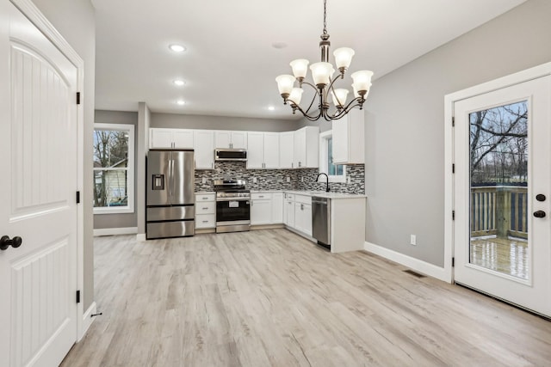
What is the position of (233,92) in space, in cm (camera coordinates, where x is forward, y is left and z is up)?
(483, 71, 155)

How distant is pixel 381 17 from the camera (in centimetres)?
258

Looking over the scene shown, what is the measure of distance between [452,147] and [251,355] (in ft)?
9.22

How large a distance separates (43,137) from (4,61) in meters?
0.45

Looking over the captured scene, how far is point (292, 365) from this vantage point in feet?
5.73

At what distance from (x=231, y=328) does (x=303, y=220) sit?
3341mm

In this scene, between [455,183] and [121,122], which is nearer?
[455,183]

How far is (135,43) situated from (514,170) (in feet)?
13.0

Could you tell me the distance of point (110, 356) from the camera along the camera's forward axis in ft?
6.02

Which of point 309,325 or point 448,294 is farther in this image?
point 448,294

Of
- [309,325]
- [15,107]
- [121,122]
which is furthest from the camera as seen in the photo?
[121,122]

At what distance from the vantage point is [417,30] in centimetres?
281

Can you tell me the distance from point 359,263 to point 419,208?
3.46 feet

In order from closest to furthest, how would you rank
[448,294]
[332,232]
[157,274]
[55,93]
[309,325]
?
[55,93], [309,325], [448,294], [157,274], [332,232]

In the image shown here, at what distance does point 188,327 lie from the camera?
7.20ft

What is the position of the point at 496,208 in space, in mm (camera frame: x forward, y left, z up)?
(2686, -2084, -236)

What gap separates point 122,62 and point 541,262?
4.81 metres

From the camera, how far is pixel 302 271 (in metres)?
3.54

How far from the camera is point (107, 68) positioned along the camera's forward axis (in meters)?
3.77

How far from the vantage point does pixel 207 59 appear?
139 inches

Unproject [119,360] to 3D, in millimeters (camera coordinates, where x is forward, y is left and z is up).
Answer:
(1791, 984, -1116)

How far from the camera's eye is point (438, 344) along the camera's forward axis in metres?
1.95
